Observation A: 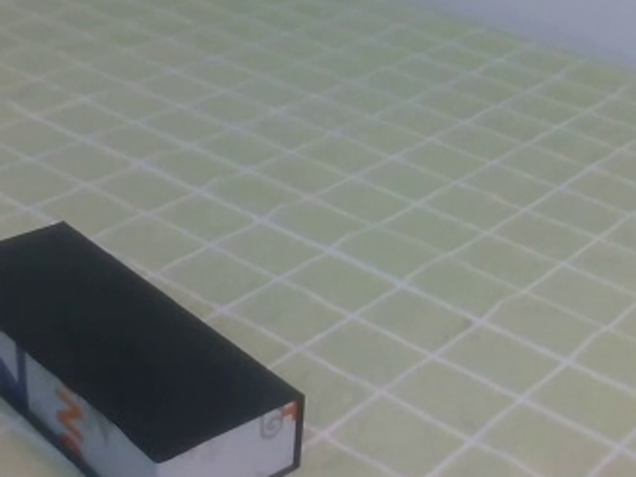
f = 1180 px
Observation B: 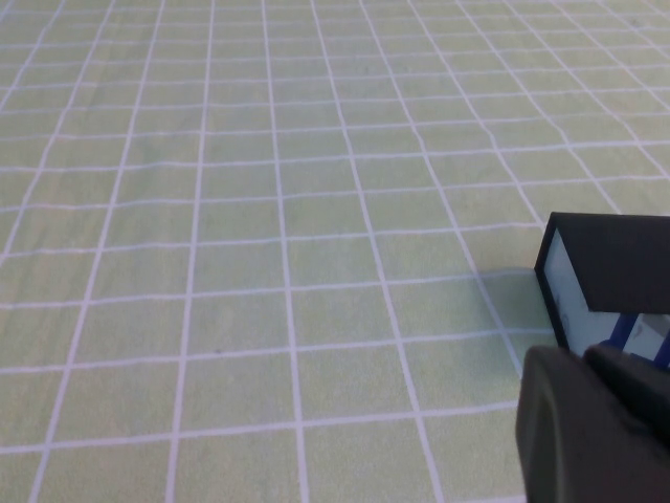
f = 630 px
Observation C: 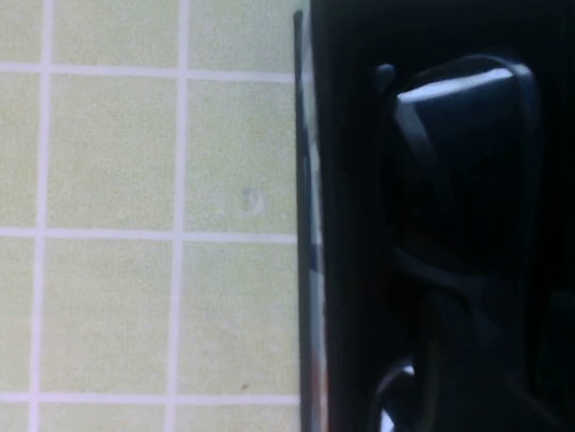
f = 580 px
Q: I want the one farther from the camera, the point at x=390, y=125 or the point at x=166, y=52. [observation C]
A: The point at x=166, y=52.
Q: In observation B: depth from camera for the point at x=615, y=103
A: Maybe 47.7cm.
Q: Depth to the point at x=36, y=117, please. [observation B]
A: The point at x=36, y=117 sits about 44.4cm away.
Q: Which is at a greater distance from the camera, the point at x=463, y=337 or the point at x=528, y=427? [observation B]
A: It would be the point at x=463, y=337.
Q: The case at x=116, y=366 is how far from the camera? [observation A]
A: Somewhere near 45.7cm.
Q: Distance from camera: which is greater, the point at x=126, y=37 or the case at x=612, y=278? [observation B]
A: It would be the point at x=126, y=37.
